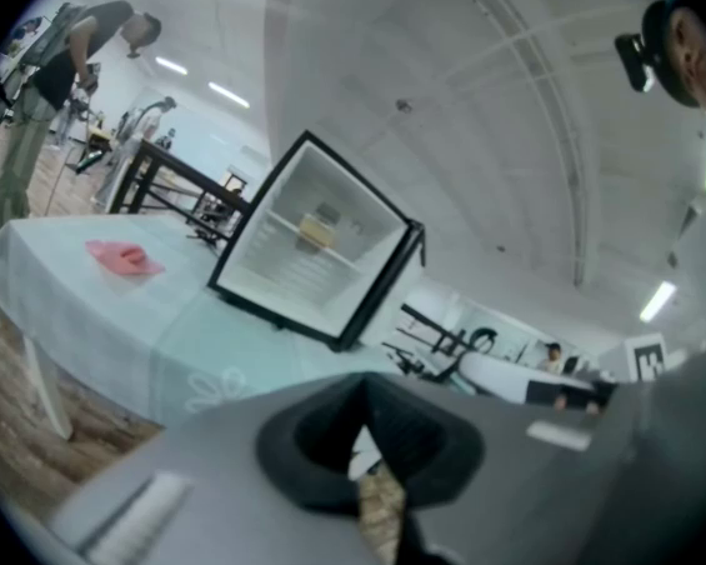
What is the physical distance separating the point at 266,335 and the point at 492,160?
339.7 centimetres

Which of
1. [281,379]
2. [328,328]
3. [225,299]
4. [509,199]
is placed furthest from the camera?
[509,199]

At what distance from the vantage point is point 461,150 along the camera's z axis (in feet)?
7.325

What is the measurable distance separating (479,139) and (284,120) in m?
2.761

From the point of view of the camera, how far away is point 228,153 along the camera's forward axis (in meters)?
3.461

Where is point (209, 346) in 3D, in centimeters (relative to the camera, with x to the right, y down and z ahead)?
(-25.7, 11.6, 28.4)

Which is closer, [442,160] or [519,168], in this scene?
[519,168]

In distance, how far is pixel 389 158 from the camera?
120.09 inches

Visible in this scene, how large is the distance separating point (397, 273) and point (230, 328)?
1.489ft

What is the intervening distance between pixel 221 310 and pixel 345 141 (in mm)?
3777

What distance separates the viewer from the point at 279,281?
658mm

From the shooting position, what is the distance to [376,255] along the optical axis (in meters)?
0.600

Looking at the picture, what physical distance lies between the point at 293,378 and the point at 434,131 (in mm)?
3278

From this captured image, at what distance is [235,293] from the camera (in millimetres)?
431

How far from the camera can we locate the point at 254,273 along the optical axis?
2.019 feet

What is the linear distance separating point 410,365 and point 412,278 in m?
0.936

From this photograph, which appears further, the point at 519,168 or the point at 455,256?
the point at 455,256

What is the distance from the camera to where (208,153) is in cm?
329.6

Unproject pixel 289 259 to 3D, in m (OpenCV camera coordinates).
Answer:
(-0.227, -0.082, 0.650)

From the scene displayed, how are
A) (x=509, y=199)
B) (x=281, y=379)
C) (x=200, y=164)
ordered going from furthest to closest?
1. (x=200, y=164)
2. (x=509, y=199)
3. (x=281, y=379)

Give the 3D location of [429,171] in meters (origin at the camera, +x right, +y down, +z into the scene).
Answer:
(1.362, -2.001, 2.945)

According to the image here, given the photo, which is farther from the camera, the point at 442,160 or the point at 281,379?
the point at 442,160

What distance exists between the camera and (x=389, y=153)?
2928 millimetres
